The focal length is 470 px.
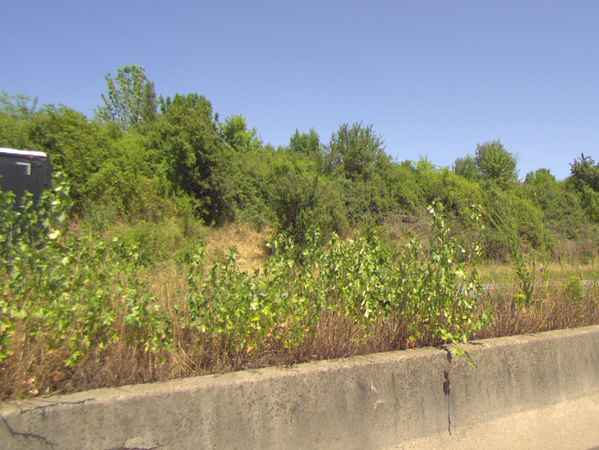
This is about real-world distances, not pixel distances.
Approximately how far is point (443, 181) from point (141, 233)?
2296cm

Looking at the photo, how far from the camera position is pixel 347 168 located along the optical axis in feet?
113

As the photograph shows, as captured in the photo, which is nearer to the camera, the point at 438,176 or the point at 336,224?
the point at 336,224

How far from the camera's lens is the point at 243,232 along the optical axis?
27.6 metres

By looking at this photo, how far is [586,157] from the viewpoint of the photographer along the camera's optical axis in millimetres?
45061

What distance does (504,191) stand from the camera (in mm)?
37739

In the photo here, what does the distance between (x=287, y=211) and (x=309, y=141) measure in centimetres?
1381

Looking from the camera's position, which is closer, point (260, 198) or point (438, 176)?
point (260, 198)

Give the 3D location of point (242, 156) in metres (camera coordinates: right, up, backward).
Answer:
(-3.49, 4.11, -30.63)

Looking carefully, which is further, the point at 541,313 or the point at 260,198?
the point at 260,198

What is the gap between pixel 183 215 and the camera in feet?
84.4

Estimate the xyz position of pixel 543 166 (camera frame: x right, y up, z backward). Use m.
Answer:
(28.59, 6.60, -52.59)

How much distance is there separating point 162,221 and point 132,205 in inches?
66.3

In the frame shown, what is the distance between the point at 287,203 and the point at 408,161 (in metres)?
15.2

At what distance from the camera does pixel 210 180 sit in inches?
1063

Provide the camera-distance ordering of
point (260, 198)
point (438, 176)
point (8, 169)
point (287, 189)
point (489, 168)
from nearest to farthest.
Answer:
point (8, 169), point (287, 189), point (260, 198), point (438, 176), point (489, 168)

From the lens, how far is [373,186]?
32.7m

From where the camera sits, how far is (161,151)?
28177 millimetres

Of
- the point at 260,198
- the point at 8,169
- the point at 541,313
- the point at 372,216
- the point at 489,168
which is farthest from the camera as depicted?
the point at 489,168

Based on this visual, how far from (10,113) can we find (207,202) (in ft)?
32.8

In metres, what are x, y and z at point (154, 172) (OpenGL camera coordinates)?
(-7.86, 2.78, -27.28)

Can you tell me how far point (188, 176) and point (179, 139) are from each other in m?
1.94

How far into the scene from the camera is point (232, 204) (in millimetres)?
29120
